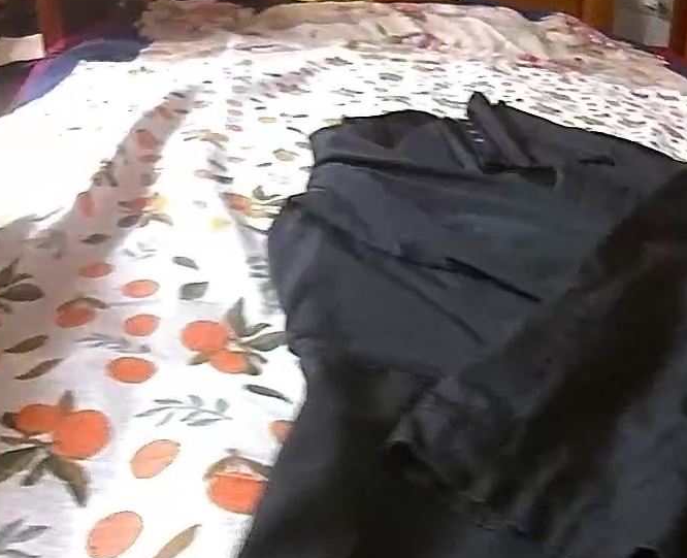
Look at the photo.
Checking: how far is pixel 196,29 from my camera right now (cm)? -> 149.4 centimeters
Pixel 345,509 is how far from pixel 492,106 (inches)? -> 23.8 inches
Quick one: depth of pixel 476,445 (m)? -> 0.196 meters
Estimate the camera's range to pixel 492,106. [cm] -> 68.3 centimeters
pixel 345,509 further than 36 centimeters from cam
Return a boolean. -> False
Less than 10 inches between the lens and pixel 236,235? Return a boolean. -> False
